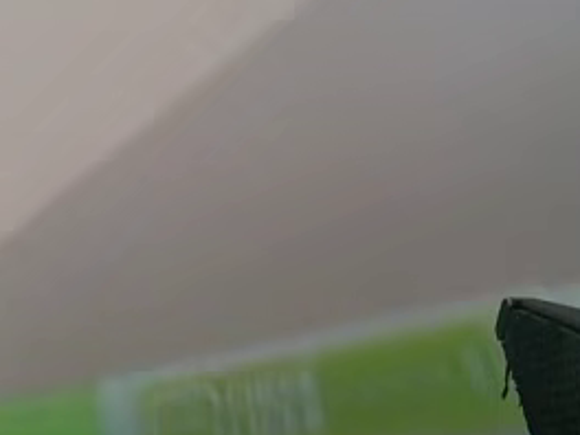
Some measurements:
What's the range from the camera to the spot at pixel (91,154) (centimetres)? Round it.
Approximately 19 centimetres.
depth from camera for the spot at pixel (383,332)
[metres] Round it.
Its depth is about 0.13 metres.
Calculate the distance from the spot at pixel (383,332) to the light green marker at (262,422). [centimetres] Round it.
Around 2 centimetres.
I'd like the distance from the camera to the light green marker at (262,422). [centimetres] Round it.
Depth: 13 centimetres.
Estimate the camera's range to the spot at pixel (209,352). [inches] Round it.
Maybe 5 inches.
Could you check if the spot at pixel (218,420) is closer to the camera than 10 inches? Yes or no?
yes
